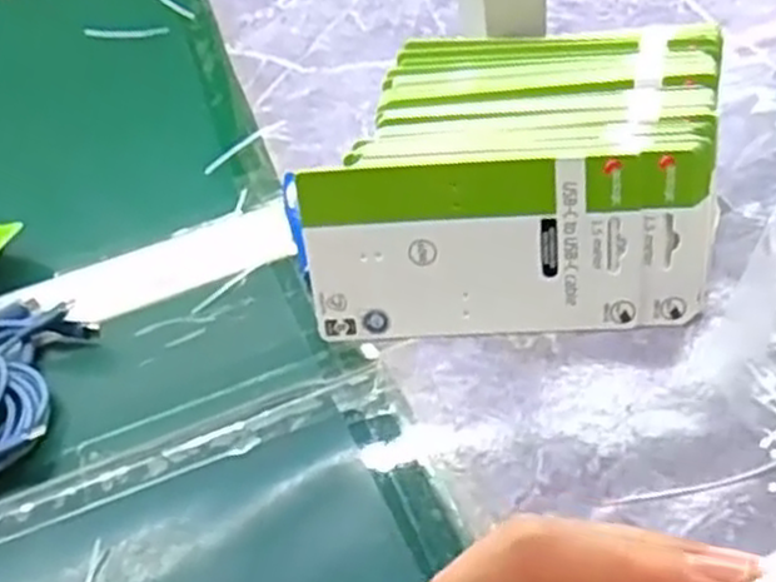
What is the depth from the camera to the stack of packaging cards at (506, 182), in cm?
52.2
